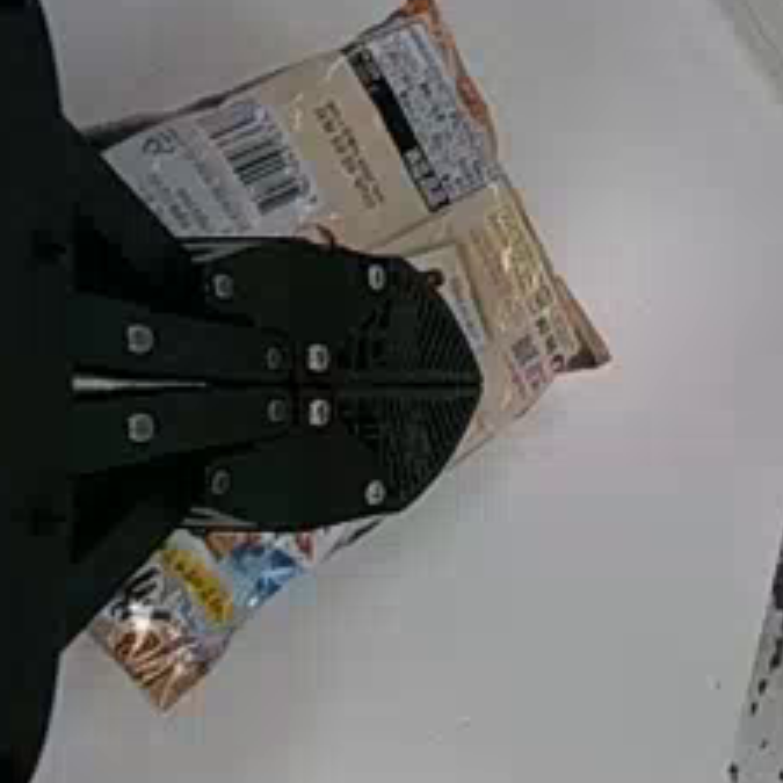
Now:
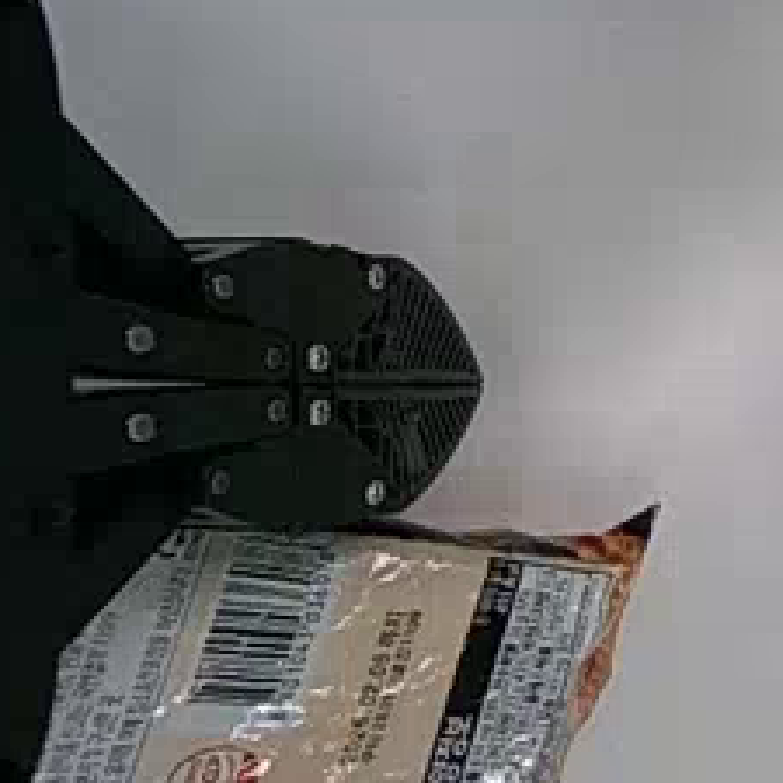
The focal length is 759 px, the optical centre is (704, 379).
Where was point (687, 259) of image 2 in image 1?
[556, 125]
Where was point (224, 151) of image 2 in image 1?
[242, 69]
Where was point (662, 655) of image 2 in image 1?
[608, 413]
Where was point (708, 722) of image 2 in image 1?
[652, 463]
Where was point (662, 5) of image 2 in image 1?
out of view
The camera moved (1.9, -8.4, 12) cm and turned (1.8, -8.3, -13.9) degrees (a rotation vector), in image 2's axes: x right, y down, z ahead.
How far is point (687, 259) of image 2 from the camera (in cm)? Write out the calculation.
Same point in image 1: (556, 125)
Lens distortion: small
With the camera's turn undone = (556, 125) rotated by (-1.8, 8.3, 13.9) degrees = (728, 140)
Shift in y = 140 - 259 = -119 px
Pixels from centre = 140 - 379 = -239 px
Depth = (focal length * move down - pixels from centre * move ahead) / shift = (759 * (-8.4) - (-239) * 12) / (-119) = (-6375.6 - (-2868)) / (-119) = -3507.6 / (-119) = 29.5 cm
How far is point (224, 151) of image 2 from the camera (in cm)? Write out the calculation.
Same point in image 1: (242, 69)
Lens distortion: small
With the camera's turn undone = (242, 69) rotated by (-1.8, 8.3, 13.9) degrees = (461, 34)
Shift in x = 461 - 224 = 237 px
Pixels from centre = 461 - 704 = -243 px
Depth = (focal length * move right - pixels from centre * move ahead) / shift = (759 * 1.9 - (-243) * 12) / 237 = (1442.1 - (-2916)) / 237 = 4358.1 / 237 = 18.4 cm
